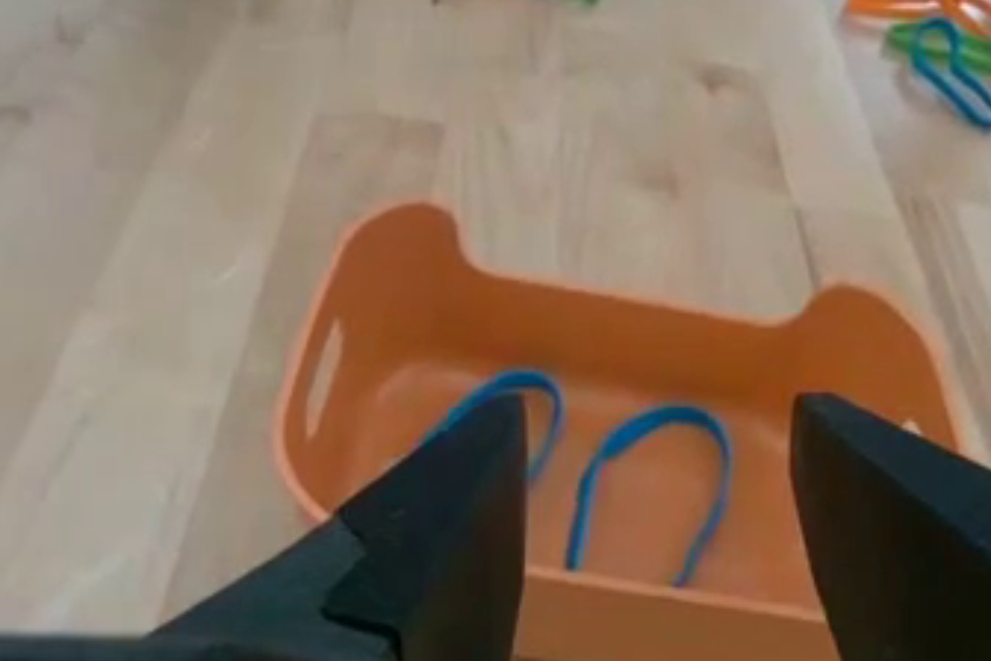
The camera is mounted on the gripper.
Query: How far across, left or right, is the orange basket @ (426, 323) from the jaws in centimetres? Roughly is fine. Reply in plain English.
Result: The side-to-side move that centers the gripper on the orange basket @ (426, 323) is 5cm to the left.
Query: Along the line the hand is pointing, how far ahead of the fingertips does the orange basket @ (426, 323) lie in centimetres? Roughly is fine. Reply in plain English.
Result: Along where the gripper points, the separation between its tips and the orange basket @ (426, 323) is 15cm.
